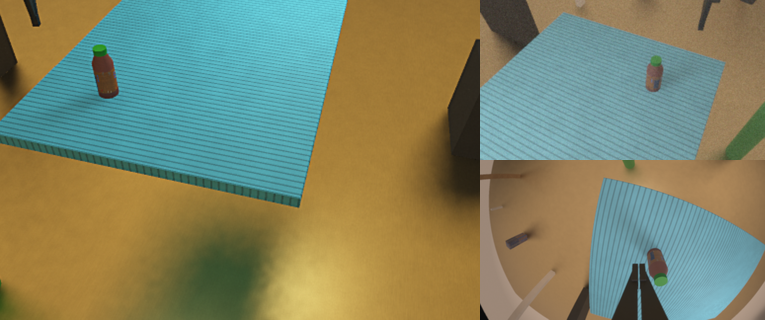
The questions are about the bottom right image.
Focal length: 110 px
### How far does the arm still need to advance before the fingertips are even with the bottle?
4.1 in

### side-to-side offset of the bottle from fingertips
1.7 in right

